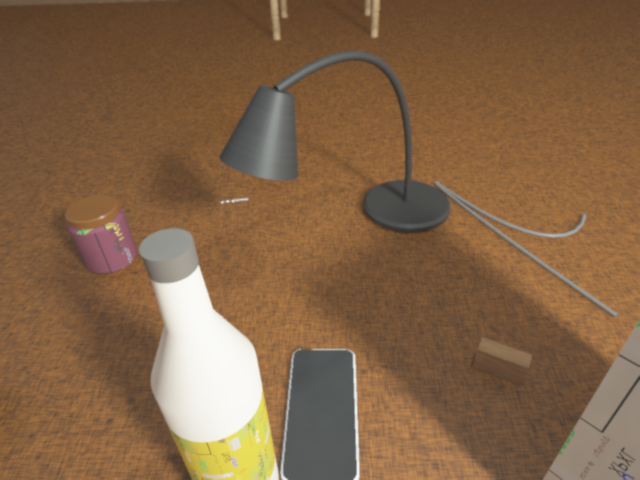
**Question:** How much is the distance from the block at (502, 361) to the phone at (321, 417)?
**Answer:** 8.4 in.

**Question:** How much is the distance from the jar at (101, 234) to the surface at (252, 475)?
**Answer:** 16.9 in.

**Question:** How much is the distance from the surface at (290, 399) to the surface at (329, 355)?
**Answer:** 2.9 in.

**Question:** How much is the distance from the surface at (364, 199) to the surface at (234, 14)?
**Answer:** 68.1 in.

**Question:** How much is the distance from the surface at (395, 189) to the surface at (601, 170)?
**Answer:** 16.9 in.

